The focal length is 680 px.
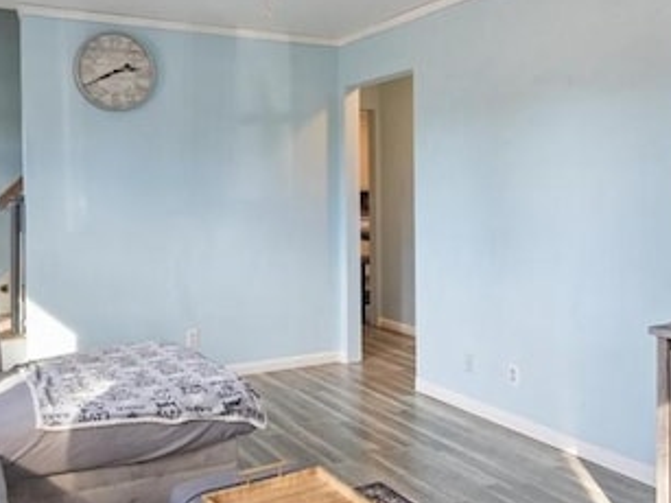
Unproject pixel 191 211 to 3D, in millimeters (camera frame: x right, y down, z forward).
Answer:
(-1000, -284, 4635)

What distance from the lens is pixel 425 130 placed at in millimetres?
4301

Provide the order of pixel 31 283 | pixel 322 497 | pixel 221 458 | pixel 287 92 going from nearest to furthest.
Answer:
pixel 322 497 < pixel 221 458 < pixel 31 283 < pixel 287 92

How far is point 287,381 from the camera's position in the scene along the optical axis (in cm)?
467

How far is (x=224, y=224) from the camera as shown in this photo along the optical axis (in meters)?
4.76

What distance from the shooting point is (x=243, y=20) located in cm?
445

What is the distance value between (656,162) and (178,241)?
297cm

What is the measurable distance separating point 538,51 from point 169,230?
8.47ft

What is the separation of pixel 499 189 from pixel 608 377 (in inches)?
44.5

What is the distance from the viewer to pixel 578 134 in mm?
3309

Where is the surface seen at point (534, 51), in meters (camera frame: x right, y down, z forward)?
(1.02, -1.04, 3.50)

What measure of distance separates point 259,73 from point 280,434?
8.31 feet

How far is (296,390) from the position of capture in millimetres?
4469

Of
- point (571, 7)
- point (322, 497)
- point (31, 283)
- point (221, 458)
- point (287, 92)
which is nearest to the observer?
point (322, 497)

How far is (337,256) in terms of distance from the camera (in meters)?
5.19

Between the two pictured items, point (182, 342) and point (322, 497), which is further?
point (182, 342)

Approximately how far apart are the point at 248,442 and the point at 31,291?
1727 mm

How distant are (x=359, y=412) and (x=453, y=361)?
2.14ft

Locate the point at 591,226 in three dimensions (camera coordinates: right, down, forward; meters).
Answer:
(1.20, -0.13, 3.27)

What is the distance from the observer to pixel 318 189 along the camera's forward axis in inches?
201

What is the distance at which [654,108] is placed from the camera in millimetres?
2957

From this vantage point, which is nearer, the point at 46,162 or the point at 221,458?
the point at 221,458

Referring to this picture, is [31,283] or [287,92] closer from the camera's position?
[31,283]
